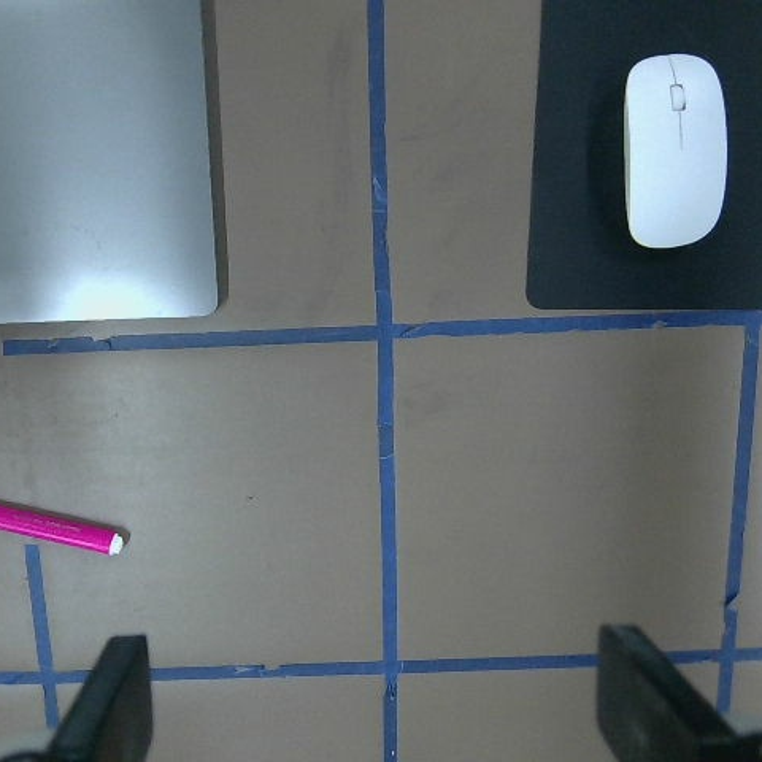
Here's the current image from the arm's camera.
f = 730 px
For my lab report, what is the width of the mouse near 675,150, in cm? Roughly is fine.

Looks like 6cm.

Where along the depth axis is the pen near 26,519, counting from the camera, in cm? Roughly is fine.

Its depth is about 50cm.

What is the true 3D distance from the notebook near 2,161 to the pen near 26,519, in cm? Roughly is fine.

23cm or so.

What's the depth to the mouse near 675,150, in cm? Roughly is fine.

Looks like 43cm.

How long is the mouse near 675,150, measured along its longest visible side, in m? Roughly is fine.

close to 0.11m

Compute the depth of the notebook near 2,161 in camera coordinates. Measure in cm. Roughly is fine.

Looks like 45cm.

